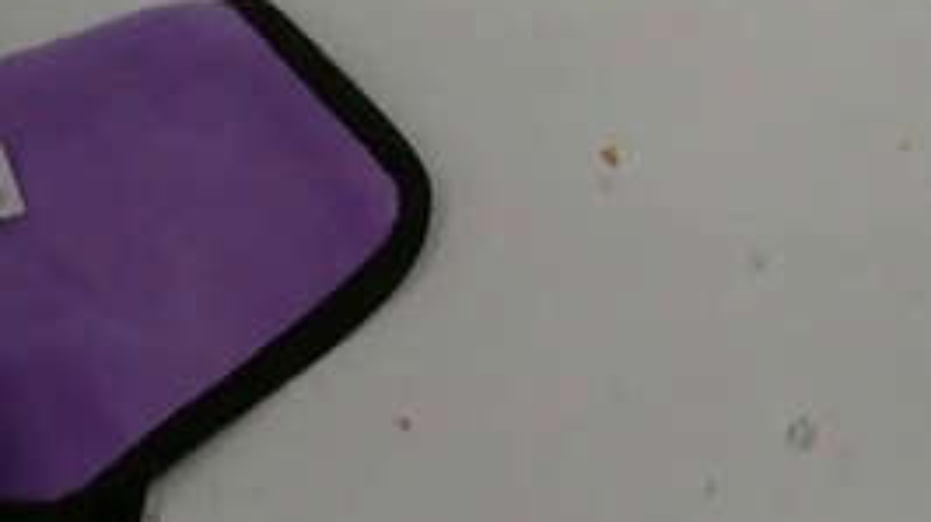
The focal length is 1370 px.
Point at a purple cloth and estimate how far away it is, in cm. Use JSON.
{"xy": [208, 180], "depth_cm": 34.4}
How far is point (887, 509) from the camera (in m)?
0.333
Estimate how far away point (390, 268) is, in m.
0.343
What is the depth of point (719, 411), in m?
0.339
